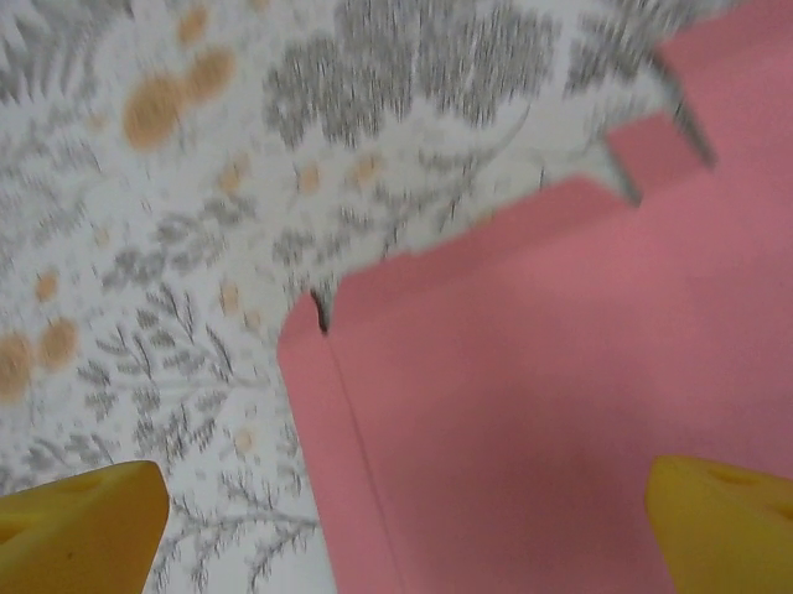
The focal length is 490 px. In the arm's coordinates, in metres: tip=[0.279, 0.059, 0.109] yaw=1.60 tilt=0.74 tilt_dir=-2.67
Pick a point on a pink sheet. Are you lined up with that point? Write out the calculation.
Pink sheet: at (493, 389)
Spot straight below the gripper: (496, 442)
Offset right in the image ~ 0.000 m
Offset up in the image ~ 0.020 m
Image right, in the arm's axes = (cos(yaw), sin(yaw)) = (cos(1.60), sin(1.60)) = (-0.029, 1.000)
Image up, in the arm's axes = (-sin(yaw), cos(yaw)) = (-1.000, -0.029)
Move = offset right * image right + offset up * image up = 0.000 * (-0.029, 1.000) + 0.020 * (-1.000, -0.029) = (-0.020, -0.001) m
Goal = tip + move = (0.279, 0.059) + (-0.020, -0.001) = (0.259, 0.058) m
Distance to move = sqrt((-0.020)**2 + (-0.001)**2) = 0.02002 m
Lined up (within 0.02 m)? 0.02002 >= 0.02, so no
